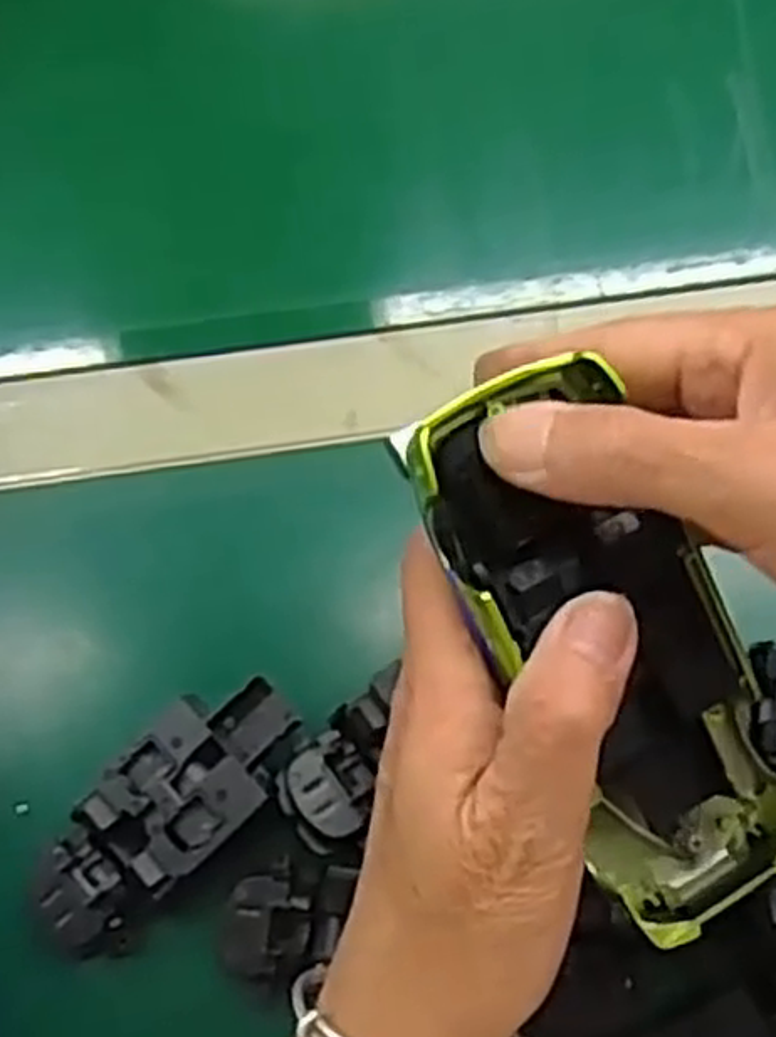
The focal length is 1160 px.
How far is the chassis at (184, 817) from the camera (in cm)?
36.4
